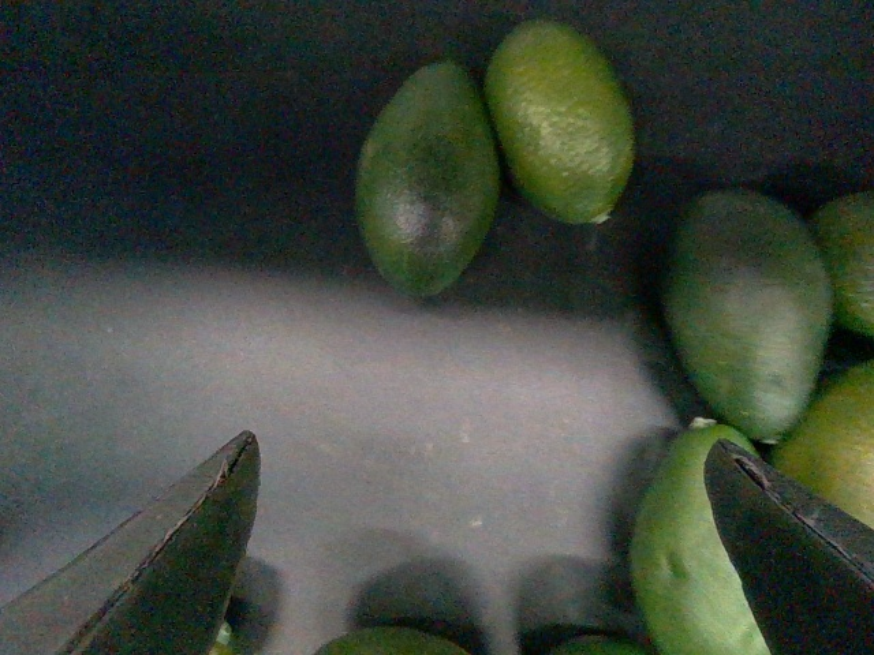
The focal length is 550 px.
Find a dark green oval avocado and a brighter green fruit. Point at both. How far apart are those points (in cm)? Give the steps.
Dark green oval avocado: pixel (425, 179), depth ≈ 20.3 cm
Brighter green fruit: pixel (560, 122), depth ≈ 20.7 cm
Offset in the image plane ≈ 5.7 cm
Depth offset = 20.7 - 20.3 = 0.4 cm
Total distance = √(offset in the image plane² + depth offset²) = √(5.7² + 0.4²) = 5.7 cm
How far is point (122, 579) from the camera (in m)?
0.06
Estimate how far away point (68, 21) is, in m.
0.26
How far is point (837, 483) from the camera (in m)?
0.18
